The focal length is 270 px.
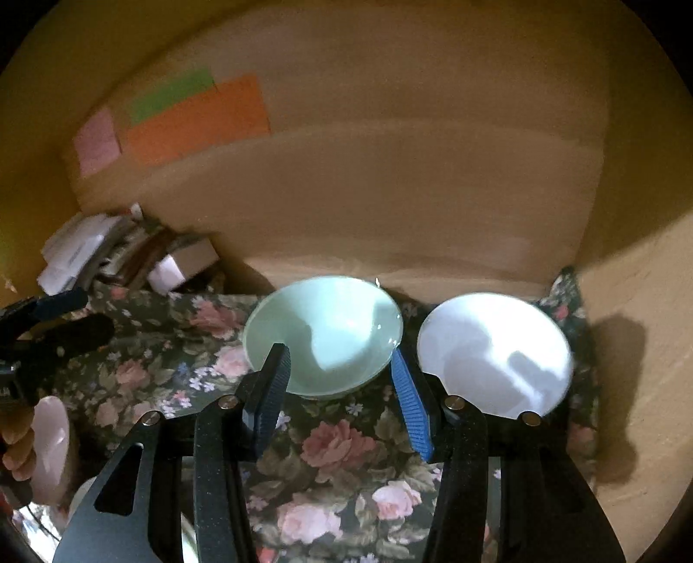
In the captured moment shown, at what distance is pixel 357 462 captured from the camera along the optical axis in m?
0.180

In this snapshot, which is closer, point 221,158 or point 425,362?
point 425,362

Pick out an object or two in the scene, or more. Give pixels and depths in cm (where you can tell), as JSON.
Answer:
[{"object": "floral cloth", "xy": [338, 446], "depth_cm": 19.2}, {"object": "mint bowl", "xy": [329, 334], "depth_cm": 29.0}, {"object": "pink bowl", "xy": [48, 446]}, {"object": "white bowl", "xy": [494, 355], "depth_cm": 23.5}]

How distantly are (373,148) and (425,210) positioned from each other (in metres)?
0.074

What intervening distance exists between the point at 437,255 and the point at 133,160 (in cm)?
39.8

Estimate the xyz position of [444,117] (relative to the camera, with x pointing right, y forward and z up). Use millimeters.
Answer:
(85, 170, 134)

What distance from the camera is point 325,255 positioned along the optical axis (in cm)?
29.3

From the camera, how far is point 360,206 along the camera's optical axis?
0.803ft

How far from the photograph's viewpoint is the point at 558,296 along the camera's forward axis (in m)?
0.222

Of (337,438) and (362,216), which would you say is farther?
(362,216)

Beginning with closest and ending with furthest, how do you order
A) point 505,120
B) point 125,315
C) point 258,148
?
point 505,120 < point 258,148 < point 125,315

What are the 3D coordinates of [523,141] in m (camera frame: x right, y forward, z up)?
(0.156, 0.160, 0.121)

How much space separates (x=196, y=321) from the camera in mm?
269

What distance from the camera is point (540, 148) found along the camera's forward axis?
0.157 m

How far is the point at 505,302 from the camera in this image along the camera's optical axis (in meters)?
0.235

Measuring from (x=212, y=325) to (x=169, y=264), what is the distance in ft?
0.283

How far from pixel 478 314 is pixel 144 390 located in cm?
38.1

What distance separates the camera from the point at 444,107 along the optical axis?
165mm
